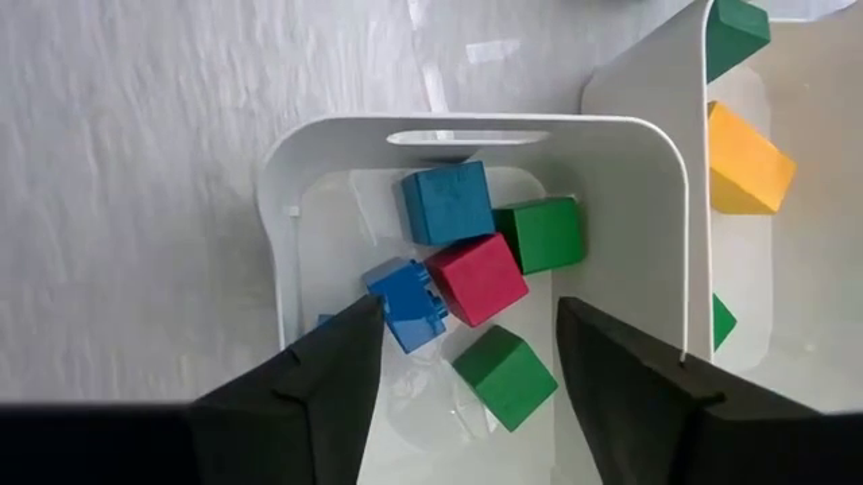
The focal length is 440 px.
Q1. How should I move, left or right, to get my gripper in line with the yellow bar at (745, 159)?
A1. Right.

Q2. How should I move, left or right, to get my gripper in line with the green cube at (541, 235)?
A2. Right.

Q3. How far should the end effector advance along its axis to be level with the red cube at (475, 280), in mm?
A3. Approximately 69 mm.

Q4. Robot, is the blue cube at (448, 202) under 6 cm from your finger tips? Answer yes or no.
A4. No.

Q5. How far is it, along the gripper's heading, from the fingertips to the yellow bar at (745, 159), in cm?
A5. Approximately 12.1 cm.

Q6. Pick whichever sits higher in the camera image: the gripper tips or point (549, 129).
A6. Point (549, 129).

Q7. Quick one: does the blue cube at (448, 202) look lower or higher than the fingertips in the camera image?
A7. Higher.

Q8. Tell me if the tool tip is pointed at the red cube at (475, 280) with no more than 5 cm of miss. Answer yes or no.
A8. Yes.

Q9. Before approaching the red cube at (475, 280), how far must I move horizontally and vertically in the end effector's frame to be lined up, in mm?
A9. Right 8 mm; down 23 mm.

